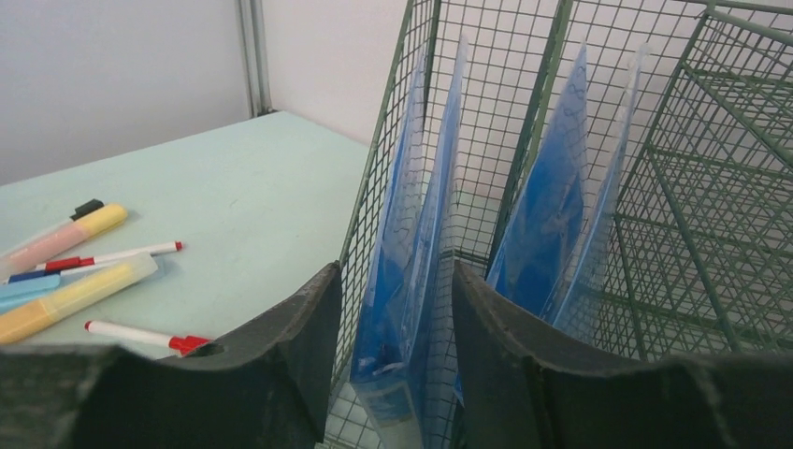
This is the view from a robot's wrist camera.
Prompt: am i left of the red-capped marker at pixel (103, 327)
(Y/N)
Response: N

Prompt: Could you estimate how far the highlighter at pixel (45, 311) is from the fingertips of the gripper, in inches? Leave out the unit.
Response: 12.0

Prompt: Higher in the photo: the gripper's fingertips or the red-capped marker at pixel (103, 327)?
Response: the gripper's fingertips

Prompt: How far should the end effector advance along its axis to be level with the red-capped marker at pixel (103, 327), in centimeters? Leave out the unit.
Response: 4.9

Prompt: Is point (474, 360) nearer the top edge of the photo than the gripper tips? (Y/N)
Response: N

